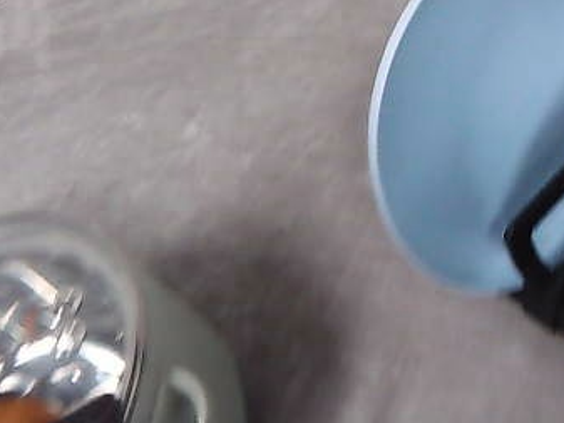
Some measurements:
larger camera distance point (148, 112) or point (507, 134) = point (148, 112)
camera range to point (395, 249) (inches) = 20.7
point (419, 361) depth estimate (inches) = 18.4
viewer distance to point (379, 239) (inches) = 21.1
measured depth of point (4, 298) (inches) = 19.5
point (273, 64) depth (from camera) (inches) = 27.8
